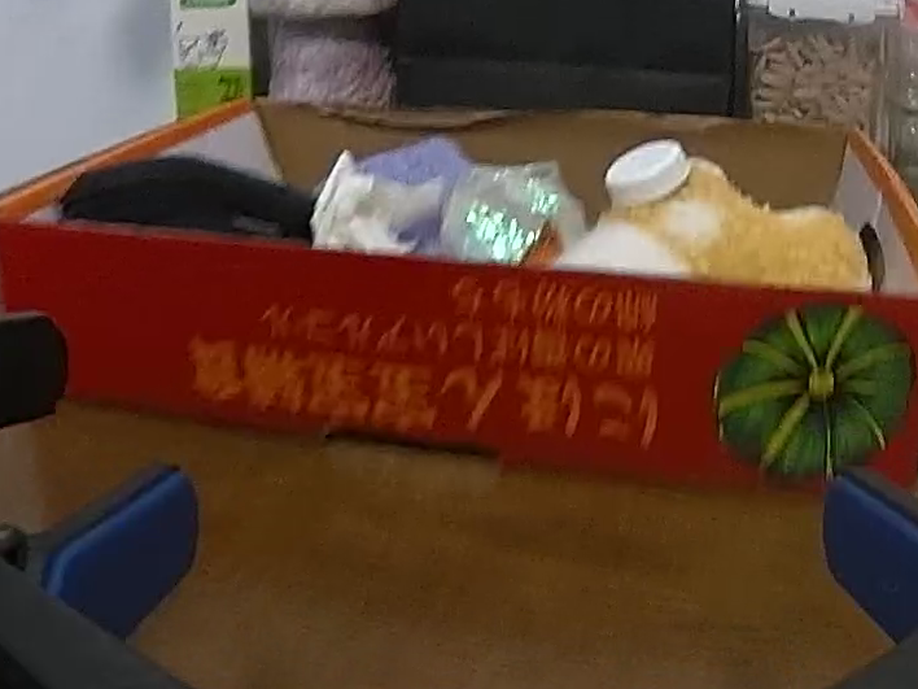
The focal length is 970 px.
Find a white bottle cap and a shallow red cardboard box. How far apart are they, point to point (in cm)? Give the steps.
White bottle cap: at (645, 171), depth ≈ 34.0 cm
Shallow red cardboard box: at (529, 365), depth ≈ 28.8 cm
Offset in the image plane ≈ 7.5 cm
Depth offset = 34.0 − 28.8 = 5.2 cm
Straight-line distance = √(offset in the image plane² + depth offset²) = √(7.5² + 5.2²) = 9.1 cm
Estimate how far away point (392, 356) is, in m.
0.30
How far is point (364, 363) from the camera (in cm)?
30.0
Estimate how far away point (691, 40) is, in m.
0.68
